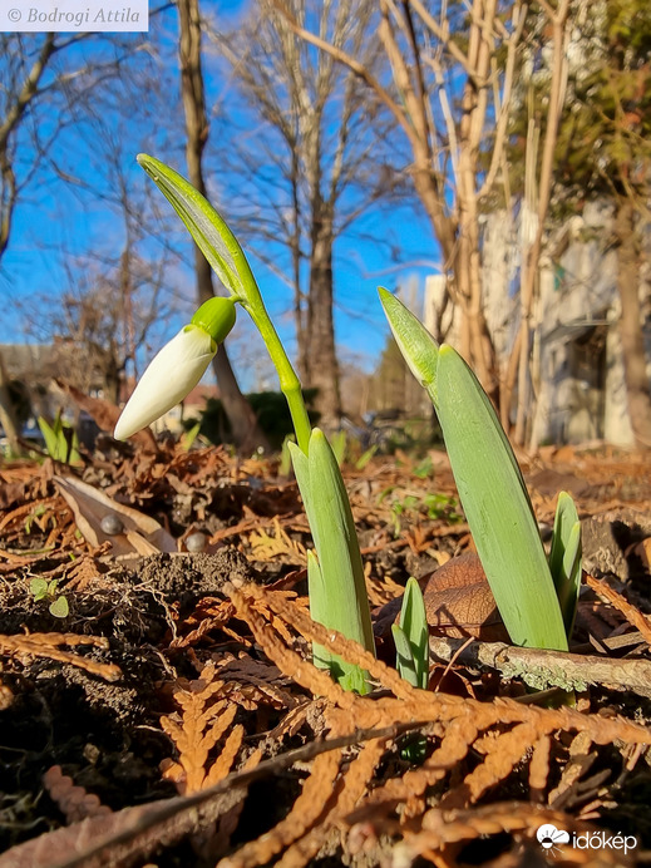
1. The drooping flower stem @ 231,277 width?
0.5 cm.
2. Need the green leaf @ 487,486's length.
6.8 cm.
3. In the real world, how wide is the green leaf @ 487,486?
1.1 cm.
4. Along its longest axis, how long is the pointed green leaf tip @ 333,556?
4.5 cm.
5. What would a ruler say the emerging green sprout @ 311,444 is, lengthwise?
10.1 cm.
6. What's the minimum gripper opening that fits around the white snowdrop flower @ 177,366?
0.9 cm.
